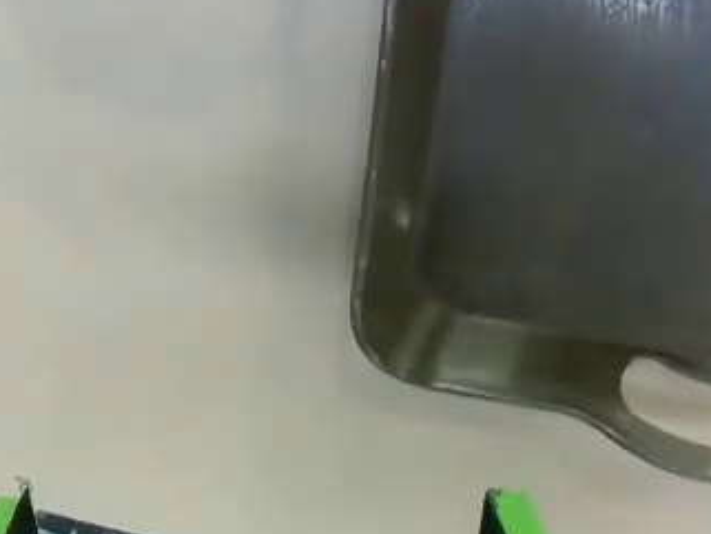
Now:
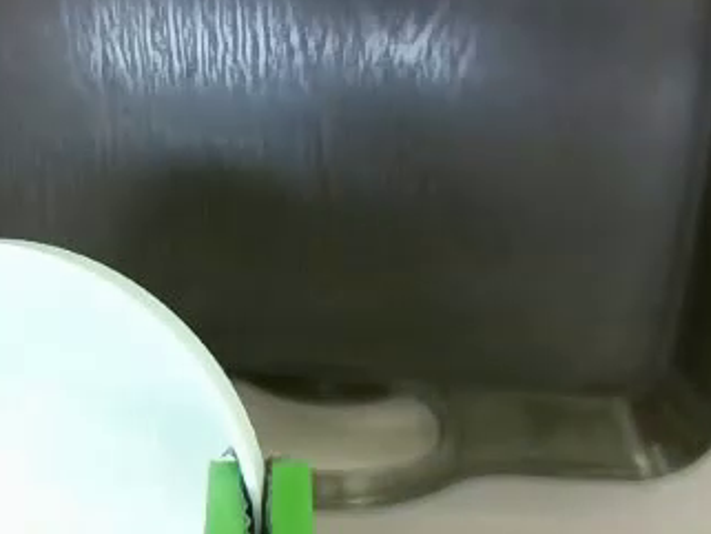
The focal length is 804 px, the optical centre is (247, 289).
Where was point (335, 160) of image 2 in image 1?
out of view
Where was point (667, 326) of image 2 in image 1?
out of view
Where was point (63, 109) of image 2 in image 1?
[527, 86]
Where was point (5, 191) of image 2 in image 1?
[450, 161]
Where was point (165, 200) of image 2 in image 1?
[615, 187]
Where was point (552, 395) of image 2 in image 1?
out of view
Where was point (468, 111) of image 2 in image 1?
out of view
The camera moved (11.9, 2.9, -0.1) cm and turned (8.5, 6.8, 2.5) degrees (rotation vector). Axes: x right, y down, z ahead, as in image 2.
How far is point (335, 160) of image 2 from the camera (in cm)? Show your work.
In image 1: out of view, so can't triangulate
Estimated depth ~ 25.3 cm
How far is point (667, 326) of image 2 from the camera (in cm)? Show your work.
In image 1: out of view, so can't triangulate
Estimated depth ~ 25.7 cm
